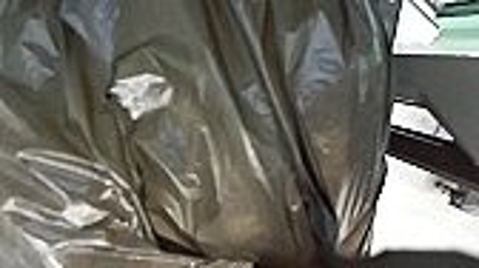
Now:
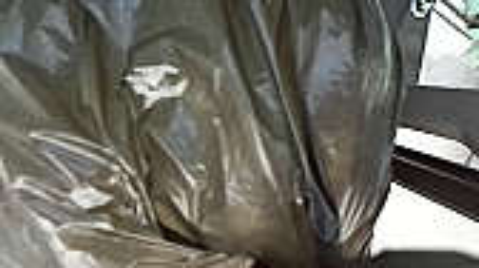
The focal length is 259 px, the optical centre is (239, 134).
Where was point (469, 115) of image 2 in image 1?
[427, 79]
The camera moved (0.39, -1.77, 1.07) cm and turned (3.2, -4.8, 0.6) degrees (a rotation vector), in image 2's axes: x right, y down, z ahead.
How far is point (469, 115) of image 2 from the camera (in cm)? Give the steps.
Same point in image 1: (427, 79)
Lens distortion: small
Without the rotation = (427, 79) rotated by (-3.2, 4.8, -0.6) degrees = (459, 89)
Parallax in y = 89 − 115 = -26 px
Pixels from centre = 89 − 134 = -45 px
Depth = (focal length × move down − pixels from centre × move ahead) / parallax = (259 × (-1.77) − (-45) × 1.07) / (-26) = (-458.43 − (-48.15)) / (-26) = -410.28 / (-26) = 15.8 cm
